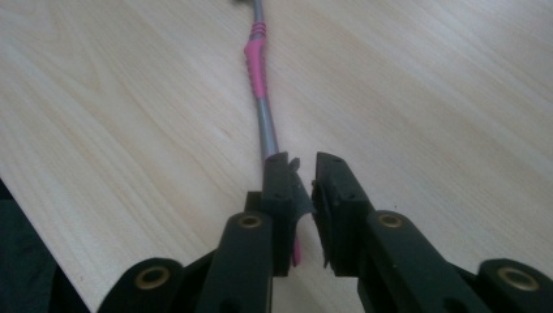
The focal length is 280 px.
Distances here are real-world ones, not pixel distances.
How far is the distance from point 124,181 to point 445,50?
194mm

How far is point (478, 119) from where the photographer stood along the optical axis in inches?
6.00

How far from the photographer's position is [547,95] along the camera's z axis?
158 millimetres

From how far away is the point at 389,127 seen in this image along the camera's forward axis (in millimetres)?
151

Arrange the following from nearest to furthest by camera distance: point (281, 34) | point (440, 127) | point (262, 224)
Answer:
point (262, 224) < point (440, 127) < point (281, 34)

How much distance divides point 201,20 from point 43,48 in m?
0.094

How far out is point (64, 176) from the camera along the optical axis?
0.140 meters

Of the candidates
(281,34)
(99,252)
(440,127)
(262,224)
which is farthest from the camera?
(281,34)

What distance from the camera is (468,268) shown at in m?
0.126

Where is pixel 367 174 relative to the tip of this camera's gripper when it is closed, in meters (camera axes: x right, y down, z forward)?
(0.037, 0.002, 0.030)

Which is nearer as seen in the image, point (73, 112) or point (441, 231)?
point (441, 231)

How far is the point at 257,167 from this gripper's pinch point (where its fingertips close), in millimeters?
35

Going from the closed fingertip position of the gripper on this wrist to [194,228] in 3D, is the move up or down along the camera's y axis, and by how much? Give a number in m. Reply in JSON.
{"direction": "down", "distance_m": 0.027}

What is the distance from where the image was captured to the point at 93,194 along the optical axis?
13.7cm

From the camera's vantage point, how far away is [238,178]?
0.141m

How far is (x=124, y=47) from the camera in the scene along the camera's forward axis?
0.551ft

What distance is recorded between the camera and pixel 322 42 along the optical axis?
170 mm

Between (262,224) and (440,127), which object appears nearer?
(262,224)

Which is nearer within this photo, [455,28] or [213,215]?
[213,215]

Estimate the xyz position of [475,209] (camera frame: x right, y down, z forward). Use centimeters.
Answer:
(9.5, 2.5, 13.5)

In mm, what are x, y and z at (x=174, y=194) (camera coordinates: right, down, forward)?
(-49, 19, 137)

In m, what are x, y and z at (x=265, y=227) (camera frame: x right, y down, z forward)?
(-0.003, 0.017, 0.068)

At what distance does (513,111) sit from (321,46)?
0.112 m

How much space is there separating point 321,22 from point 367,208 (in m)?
0.140

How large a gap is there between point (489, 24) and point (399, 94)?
8.3 cm

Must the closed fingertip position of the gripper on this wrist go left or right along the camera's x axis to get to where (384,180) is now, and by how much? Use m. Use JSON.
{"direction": "right", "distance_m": 0.045}

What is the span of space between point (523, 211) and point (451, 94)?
0.069m
